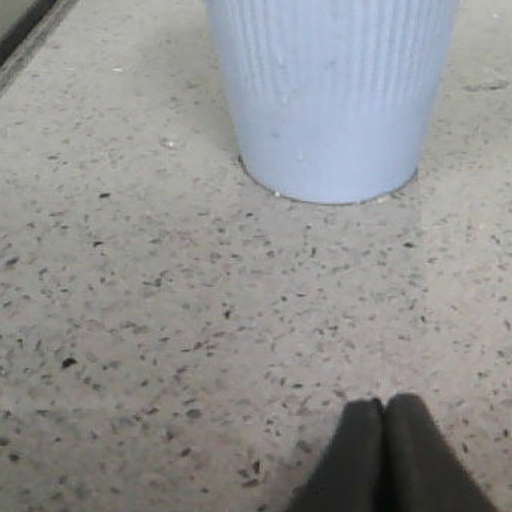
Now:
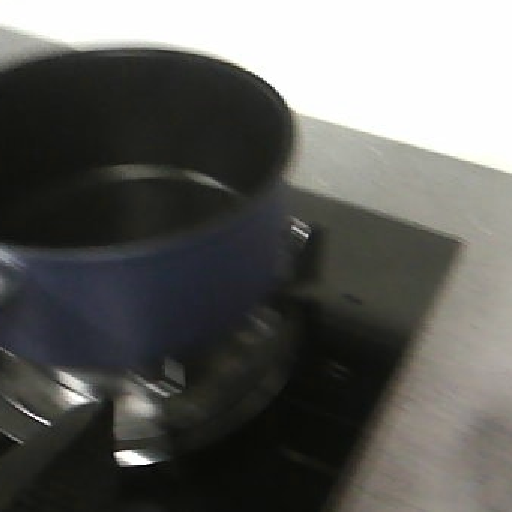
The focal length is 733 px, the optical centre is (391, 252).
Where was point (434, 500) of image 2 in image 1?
[114, 93]
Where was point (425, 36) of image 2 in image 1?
out of view
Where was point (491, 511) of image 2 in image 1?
[200, 89]
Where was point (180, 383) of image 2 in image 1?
out of view
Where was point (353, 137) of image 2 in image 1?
out of view
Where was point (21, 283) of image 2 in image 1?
out of view
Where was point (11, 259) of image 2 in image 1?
out of view
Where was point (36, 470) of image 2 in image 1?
on the gripper
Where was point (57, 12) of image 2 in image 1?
out of view
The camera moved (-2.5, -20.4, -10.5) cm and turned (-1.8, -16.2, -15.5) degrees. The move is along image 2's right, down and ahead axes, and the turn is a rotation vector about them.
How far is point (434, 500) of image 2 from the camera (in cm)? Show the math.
Match in image 1: (114, 93)
Lens distortion: small
Corrected for the turn = (114, 93) rotated by (1.8, 16.2, 15.5) degrees = (382, 40)
Parallax in y = 40 - 500 = -460 px
Pixels from centre = 40 - 252 = -212 px
Depth = (focal length · move down - pixels from centre · move ahead) / parallax = (733 · (-20.4) - (-212) · (-10.5)) / (-460) = (-14953.2 - 2226) / (-460) = -17179.2 / (-460) = 37.3 cm
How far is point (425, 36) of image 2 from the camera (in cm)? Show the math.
Match in image 1: out of view, so can't triangulate
Depth ≈ 53.9 cm
